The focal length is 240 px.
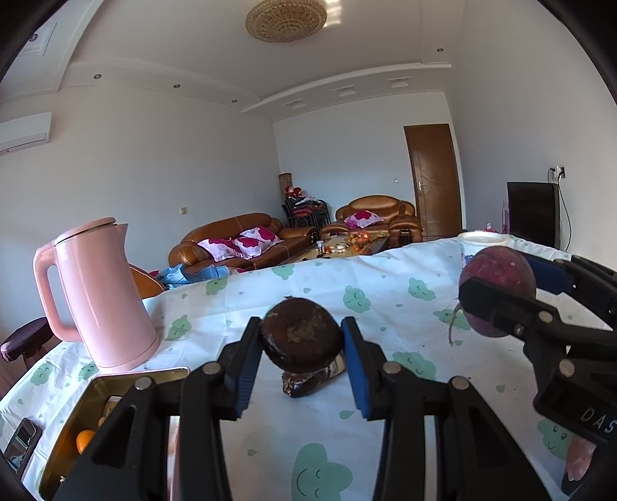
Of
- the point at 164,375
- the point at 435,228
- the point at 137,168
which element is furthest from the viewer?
the point at 435,228

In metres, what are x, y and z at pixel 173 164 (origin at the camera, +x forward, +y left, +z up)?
(2.472, 1.617, 1.255)

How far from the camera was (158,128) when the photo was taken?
2.176 meters

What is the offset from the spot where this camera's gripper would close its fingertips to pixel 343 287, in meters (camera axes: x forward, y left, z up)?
(0.284, -0.073, -0.007)

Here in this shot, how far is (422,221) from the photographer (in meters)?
3.861

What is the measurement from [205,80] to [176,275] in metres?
2.756

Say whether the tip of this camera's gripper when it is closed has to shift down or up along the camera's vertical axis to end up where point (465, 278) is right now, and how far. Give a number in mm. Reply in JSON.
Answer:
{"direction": "up", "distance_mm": 27}

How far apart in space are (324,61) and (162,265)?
3414 mm

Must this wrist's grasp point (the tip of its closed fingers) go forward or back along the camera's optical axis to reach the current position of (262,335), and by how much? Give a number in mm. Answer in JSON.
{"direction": "back", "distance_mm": 29}

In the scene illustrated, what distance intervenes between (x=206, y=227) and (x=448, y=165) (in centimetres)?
408.2

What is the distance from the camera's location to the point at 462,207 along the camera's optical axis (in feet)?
11.406

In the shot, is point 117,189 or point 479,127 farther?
point 479,127

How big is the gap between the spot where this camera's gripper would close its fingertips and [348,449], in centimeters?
11.9

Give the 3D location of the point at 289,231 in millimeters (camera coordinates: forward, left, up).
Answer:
(3658, 201, 497)

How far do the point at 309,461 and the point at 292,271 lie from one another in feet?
1.088

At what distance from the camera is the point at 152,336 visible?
0.324 m

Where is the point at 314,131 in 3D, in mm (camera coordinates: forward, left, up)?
(4110, -255, 2592)

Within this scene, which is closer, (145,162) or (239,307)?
(239,307)

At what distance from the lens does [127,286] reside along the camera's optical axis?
0.290 meters

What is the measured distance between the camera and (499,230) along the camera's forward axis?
2.263 meters

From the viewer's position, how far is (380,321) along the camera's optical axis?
1.043 ft

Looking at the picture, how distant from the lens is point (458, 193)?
3.451 m

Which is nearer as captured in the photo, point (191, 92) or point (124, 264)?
point (124, 264)

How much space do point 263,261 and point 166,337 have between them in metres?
2.172

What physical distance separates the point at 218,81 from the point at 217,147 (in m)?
1.057

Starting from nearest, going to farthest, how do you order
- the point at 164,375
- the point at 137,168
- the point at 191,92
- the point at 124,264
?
1. the point at 164,375
2. the point at 124,264
3. the point at 137,168
4. the point at 191,92

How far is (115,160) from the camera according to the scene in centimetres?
175.3
